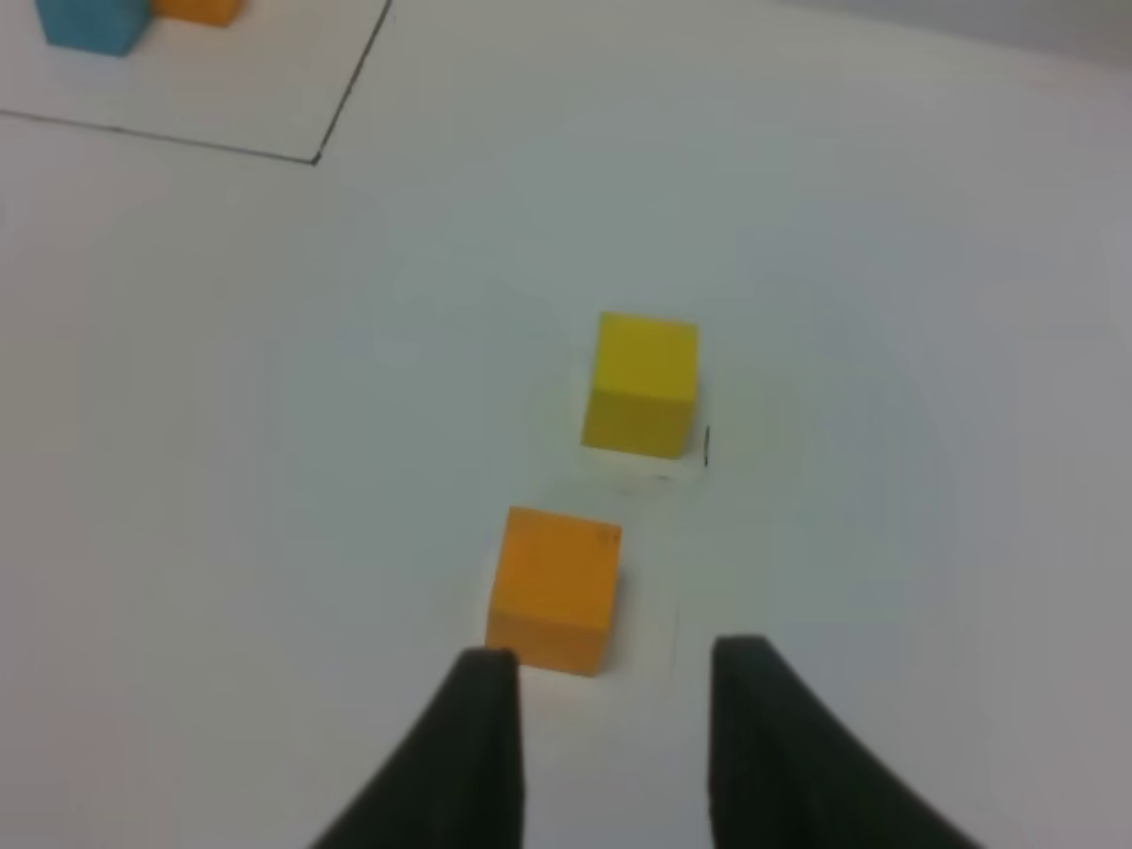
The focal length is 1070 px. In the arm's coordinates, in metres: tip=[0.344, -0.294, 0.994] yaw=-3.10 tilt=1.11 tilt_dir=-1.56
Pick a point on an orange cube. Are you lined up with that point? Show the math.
Orange cube: pixel (558, 589)
Going straight down, the gripper lands: below the image
Error right in the image: about 0.016 m
Error up in the image: about 0.134 m
Image right, in the arm's axes = (cos(yaw), sin(yaw)) = (cos(-3.10), sin(-3.10)) = (-0.999, -0.042)
Image up, in the arm's axes = (-sin(yaw), cos(yaw)) = (0.042, -0.999)
Move = error right * image right + error up * image up = 0.016 * (-0.999, -0.042) + 0.134 * (0.042, -0.999) = (-0.010, -0.135) m
Target = tip + move = (0.344, -0.294) + (-0.010, -0.135) = (0.334, -0.429) m
Distance to move = sqrt((-0.010)^2 + (-0.135)^2) = 0.135 m
Lined up (within 0.02 m)? 0.135 >= 0.02, so no
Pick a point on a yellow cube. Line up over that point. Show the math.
Yellow cube: pixel (641, 382)
Going straight down, the gripper lands: below the image
Error right in the image: about 0.048 m
Error up in the image: about 0.224 m
Image right, in the arm's axes = (cos(yaw), sin(yaw)) = (cos(-3.10), sin(-3.10)) = (-0.999, -0.042)
Image up, in the arm's axes = (-sin(yaw), cos(yaw)) = (0.042, -0.999)
Move = error right * image right + error up * image up = 0.048 * (-0.999, -0.042) + 0.224 * (0.042, -0.999) = (-0.039, -0.226) m
Target = tip + move = (0.344, -0.294) + (-0.039, -0.226) = (0.305, -0.520) m
Distance to move = sqrt((-0.039)^2 + (-0.226)^2) = 0.229 m
Already lined up (within 0.02 m)? 0.229 >= 0.02, so no
